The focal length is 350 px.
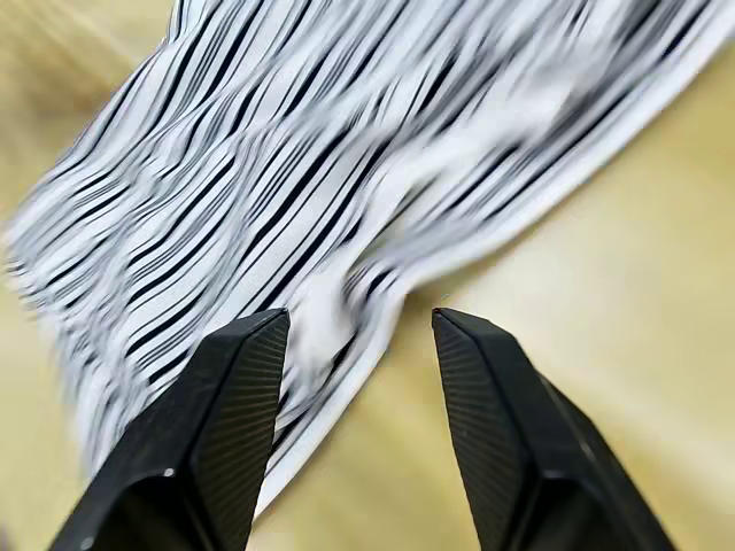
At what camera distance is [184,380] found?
63 mm

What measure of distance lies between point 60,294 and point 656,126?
0.304 meters

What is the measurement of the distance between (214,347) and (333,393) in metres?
0.076

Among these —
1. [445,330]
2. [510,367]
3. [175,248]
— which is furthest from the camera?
[175,248]

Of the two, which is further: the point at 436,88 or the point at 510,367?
the point at 436,88

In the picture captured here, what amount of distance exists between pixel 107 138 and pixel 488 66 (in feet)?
0.780

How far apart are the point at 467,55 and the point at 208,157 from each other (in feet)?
0.470

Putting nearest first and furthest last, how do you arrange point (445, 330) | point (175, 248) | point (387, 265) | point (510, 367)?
point (510, 367), point (445, 330), point (387, 265), point (175, 248)

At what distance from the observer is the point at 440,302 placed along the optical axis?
13.4 centimetres

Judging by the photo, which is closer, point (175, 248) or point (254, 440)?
point (254, 440)

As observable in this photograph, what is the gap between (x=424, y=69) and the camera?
0.159m

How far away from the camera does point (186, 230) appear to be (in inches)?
7.41

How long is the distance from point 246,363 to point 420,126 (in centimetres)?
12.9

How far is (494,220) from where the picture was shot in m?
0.135

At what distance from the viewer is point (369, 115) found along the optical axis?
162mm

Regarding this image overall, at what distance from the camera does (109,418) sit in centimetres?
17.2

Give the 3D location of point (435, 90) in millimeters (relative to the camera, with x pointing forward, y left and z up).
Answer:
(154, -30, 91)

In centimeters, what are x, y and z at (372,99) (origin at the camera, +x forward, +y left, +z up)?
(16.4, -0.2, 9.2)

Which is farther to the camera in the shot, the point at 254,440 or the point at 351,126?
the point at 351,126

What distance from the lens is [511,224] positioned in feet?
0.437

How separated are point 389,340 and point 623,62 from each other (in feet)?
0.458

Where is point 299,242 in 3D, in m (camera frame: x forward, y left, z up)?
(0.159, 0.031, 0.024)

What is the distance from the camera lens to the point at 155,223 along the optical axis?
197mm
